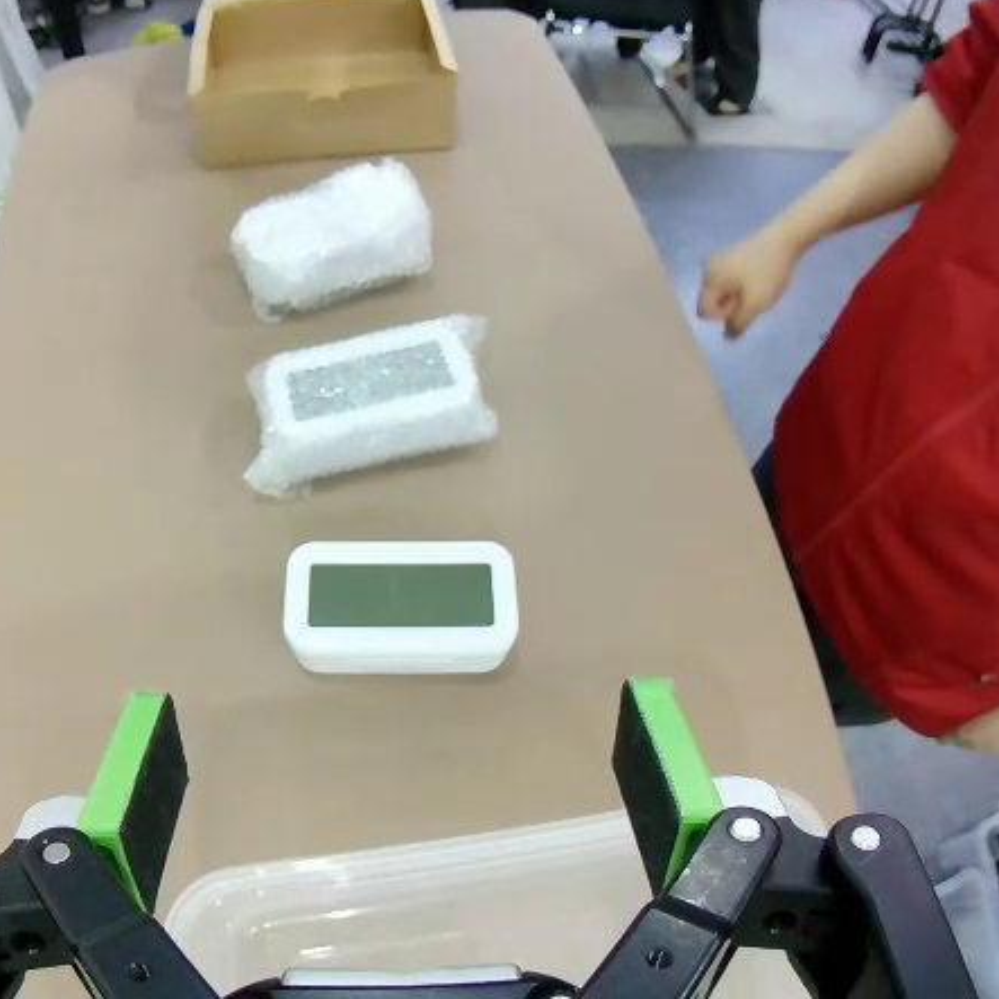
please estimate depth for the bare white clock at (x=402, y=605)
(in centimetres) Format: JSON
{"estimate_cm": 47.3}
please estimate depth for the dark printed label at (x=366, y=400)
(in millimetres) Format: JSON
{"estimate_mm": 535}
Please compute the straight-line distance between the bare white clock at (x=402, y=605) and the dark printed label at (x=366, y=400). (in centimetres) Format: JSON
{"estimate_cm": 14.1}
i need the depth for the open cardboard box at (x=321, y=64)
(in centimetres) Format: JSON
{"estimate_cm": 82.3}
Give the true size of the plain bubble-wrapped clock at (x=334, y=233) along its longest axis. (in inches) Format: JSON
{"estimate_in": 6.0}
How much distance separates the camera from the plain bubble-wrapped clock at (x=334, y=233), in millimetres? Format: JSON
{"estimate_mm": 606}
